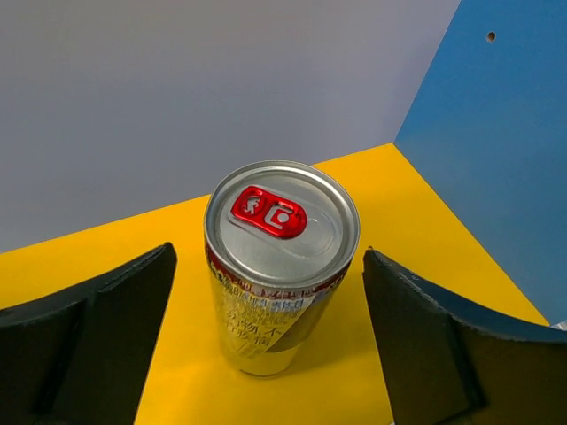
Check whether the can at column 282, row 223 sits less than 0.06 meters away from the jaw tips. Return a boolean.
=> true
